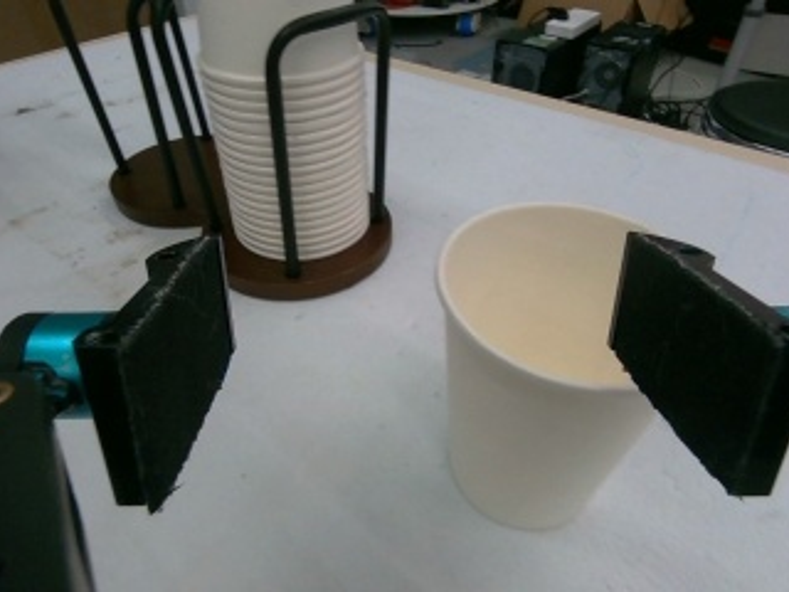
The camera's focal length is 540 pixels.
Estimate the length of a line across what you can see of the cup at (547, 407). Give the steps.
True span ≈ 10.6 cm
Opposite edges: (537, 207), (554, 527)
Span in pixels = √((554 - 537)² + (527 - 207)²) = 320 px
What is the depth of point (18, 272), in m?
0.295
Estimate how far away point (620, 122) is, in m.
0.429
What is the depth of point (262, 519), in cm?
18.8
